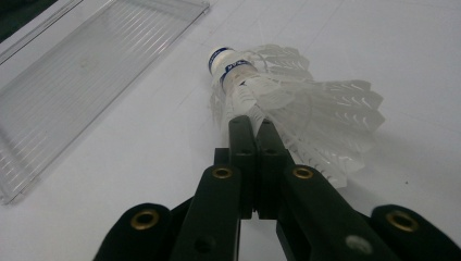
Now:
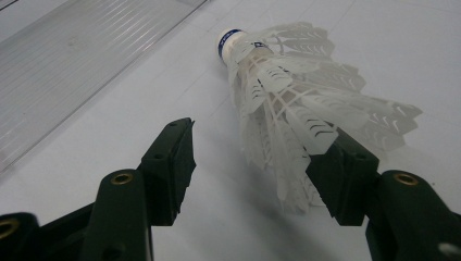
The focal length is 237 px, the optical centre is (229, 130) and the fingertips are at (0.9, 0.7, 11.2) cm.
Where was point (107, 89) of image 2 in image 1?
[114, 105]
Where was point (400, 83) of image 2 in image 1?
[381, 83]
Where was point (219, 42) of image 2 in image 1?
[209, 60]
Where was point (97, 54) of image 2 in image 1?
[105, 74]
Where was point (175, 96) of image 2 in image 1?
[172, 109]
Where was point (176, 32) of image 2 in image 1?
[174, 47]
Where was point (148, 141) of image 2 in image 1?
[148, 152]
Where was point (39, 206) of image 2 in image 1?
[61, 211]
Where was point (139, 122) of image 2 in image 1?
[141, 134]
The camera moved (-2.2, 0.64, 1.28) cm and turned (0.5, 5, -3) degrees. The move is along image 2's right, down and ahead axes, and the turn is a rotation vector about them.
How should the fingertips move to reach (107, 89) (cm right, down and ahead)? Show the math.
In image 1: (114, 105)
Lens distortion: small
With the camera's turn undone = (114, 105) rotated by (-0.5, -5, 3) degrees = (89, 99)
Shift in x = 89 − 107 = -18 px
Pixels from centre = 89 − 229 = -140 px
Depth = (focal length × move right − pixels from centre × move ahead) ÷ shift = (237 × (-2.2) − (-140) × 1.28) ÷ (-18) = (-521.4 − (-179.2)) ÷ (-18) = -342.2 ÷ (-18) = 19.0 cm
Right of the camera = (x − centre x) × depth ÷ focal length = (107 − 229) × 19.0 ÷ 237 = -9.8 cm
Down from the camera = (y − centre y) × depth ÷ focal length = (89 − 130) × 19.0 ÷ 237 = -3.3 cm
Offset = (right, down, depth) − fingertips = (-9.8, -3.3, 19.0) − (0.9, 0.7, 11.2) = (-10.7, -4.0, 7.8) cm
Would closing now pinch that exact spot? no
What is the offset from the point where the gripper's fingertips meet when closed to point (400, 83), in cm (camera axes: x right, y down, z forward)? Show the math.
In image 1: (381, 83)
Lens distortion: small
With the camera's turn undone = (381, 83) rotated by (-0.5, -5, 3) degrees = (355, 95)
Shift in x = 355 − 400 = -45 px
Pixels from centre = 355 − 229 = 126 px
Depth = (focal length × move right − pixels from centre × move ahead) ÷ shift = (237 × (-2.2) − 126 × 1.28) ÷ (-45) = (-521.4 − 161.28) ÷ (-45) = -682.68 ÷ (-45) = 15.2 cm
Right of the camera ≈ 11.1 cm
Down from the camera ≈ -3.1 cm
Offset = (right, down, depth) − fingertips = (11.1, -3.1, 15.2) − (0.9, 0.7, 11.2) = (10.2, -3.8, 4.0) cm
Would closing now pinch that exact spot? no
